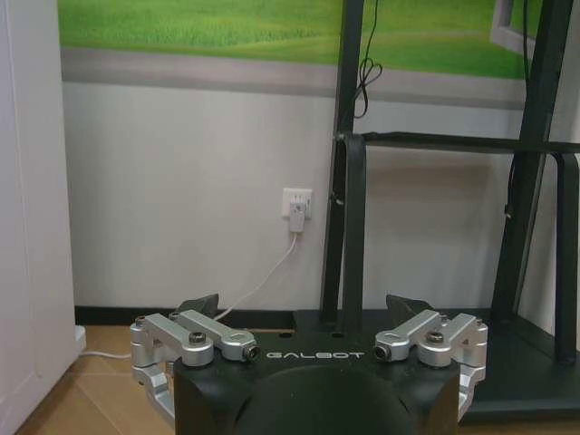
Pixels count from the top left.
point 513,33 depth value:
38.9 inches
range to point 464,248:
43.4 inches
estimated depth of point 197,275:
41.3 inches
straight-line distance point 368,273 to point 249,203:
16.6 inches
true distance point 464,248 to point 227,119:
32.2 inches
